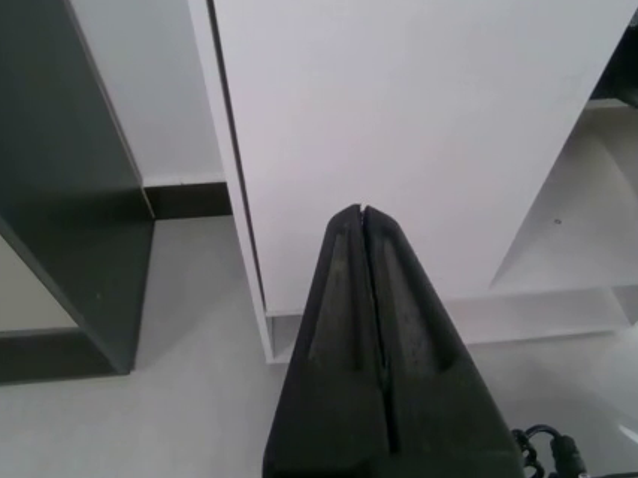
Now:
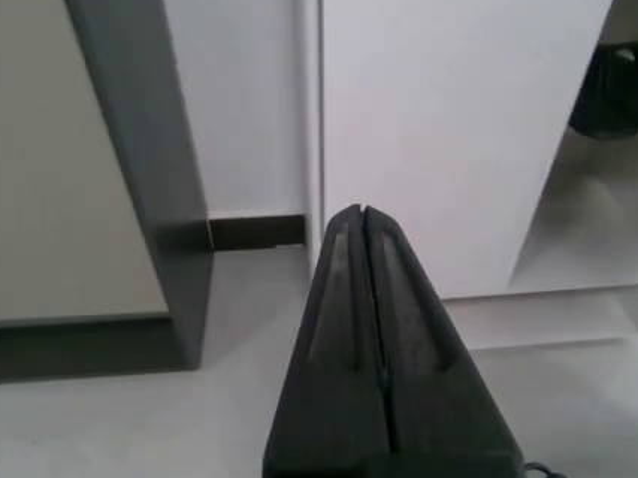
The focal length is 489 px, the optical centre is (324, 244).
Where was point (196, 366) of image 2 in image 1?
[131, 366]
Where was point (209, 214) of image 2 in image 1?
[143, 181]
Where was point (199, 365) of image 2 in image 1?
[135, 364]
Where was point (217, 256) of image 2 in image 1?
[159, 225]
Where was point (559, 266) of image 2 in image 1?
[550, 261]
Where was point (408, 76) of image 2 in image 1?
[355, 56]
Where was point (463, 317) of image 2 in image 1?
hidden
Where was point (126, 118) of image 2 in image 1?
out of view
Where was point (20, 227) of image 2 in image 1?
out of view
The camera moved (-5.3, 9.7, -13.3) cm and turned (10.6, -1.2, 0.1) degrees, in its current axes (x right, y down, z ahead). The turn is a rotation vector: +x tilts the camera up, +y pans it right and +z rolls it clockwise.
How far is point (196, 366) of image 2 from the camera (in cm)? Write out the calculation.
Match in image 1: (131, 366)
Lens distortion: small
Without the rotation = (131, 366) rotated by (-10.6, 1.2, -0.1) degrees = (131, 467)
Shift in y = 467 − 366 = 101 px
Pixels from centre = 467 − 244 = 223 px
Depth = (focal length × move down − pixels from centre × move ahead) / shift = (489 × 9.7 − 223 × (-13.3)) / 101 = (4743.3 − (-2965.9)) / 101 = 7709.2 / 101 = 76.3 cm
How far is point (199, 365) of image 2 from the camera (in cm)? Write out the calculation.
Match in image 1: (135, 364)
Lens distortion: small
Without the rotation = (135, 364) rotated by (-10.6, 1.2, -0.1) degrees = (135, 465)
Shift in y = 465 − 365 = 100 px
Pixels from centre = 465 − 244 = 221 px
Depth = (focal length × move down − pixels from centre × move ahead) / shift = (489 × 9.7 − 221 × (-13.3)) / 100 = (4743.3 − (-2939.3)) / 100 = 7682.6 / 100 = 76.8 cm
